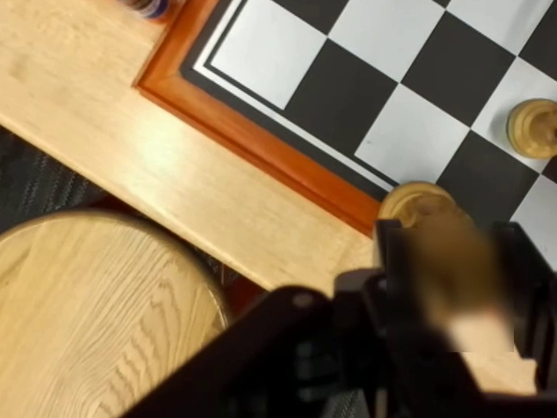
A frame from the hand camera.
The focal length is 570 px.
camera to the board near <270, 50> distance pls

26.7cm

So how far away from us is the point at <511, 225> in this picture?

15.7cm

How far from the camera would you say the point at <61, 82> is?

30.4cm

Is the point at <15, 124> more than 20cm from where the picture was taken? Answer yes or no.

Yes

